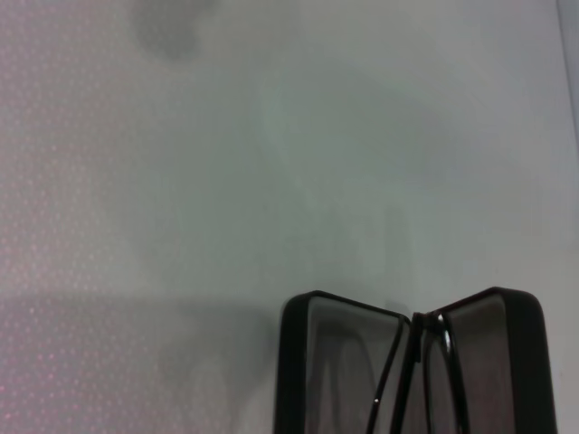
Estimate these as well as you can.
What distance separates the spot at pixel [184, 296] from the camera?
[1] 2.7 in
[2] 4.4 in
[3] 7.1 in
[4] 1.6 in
[3] 7.1 in
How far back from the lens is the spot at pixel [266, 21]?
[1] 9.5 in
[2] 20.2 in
[1] 9.5 in
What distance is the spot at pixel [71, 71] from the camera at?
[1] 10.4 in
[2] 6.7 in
[2] 6.7 in
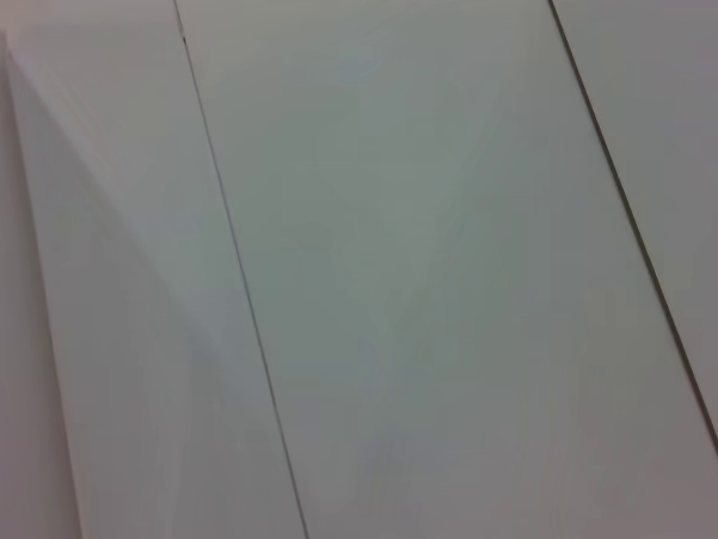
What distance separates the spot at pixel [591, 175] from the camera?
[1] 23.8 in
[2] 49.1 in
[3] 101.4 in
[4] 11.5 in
[1] 23.8 in
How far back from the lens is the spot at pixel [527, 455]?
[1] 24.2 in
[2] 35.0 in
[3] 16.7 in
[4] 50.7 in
[1] 24.2 in
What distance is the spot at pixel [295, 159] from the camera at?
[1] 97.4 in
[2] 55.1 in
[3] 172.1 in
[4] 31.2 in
[4] 31.2 in
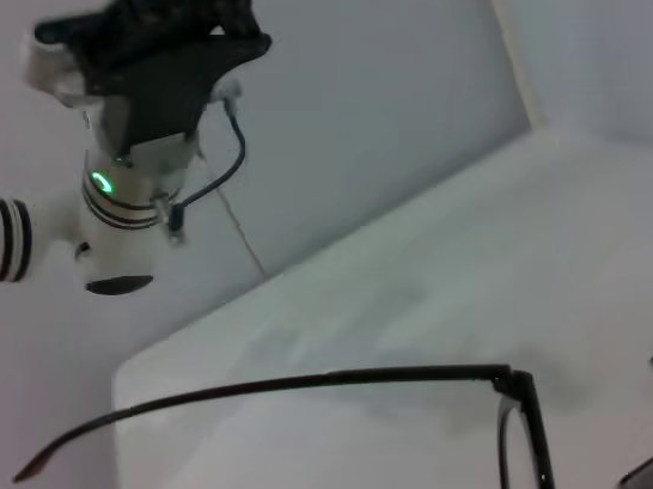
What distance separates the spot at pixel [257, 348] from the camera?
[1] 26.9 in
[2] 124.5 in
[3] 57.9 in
[1] 26.9 in
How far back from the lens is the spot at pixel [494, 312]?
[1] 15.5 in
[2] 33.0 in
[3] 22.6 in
[3] 22.6 in
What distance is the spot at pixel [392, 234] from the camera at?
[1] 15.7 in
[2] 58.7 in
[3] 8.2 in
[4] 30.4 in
[4] 30.4 in
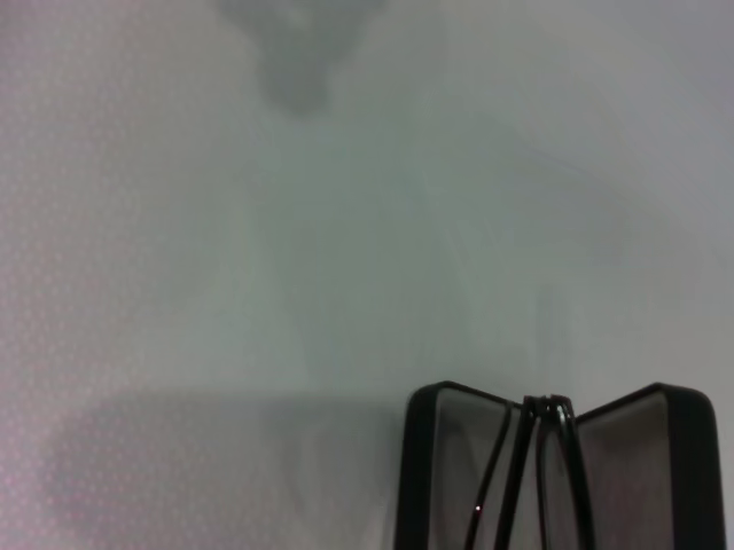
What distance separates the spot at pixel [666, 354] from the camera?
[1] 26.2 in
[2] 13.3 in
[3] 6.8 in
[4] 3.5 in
[2] 13.3 in
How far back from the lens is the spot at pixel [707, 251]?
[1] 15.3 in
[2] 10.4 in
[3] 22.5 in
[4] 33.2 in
[1] 15.3 in
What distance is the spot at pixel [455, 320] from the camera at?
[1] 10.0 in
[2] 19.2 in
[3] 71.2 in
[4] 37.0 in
[1] 10.0 in
